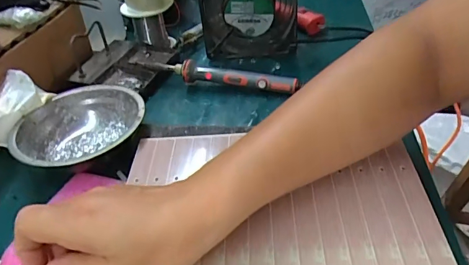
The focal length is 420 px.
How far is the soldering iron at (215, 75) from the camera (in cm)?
50.5
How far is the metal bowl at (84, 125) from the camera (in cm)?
42.5
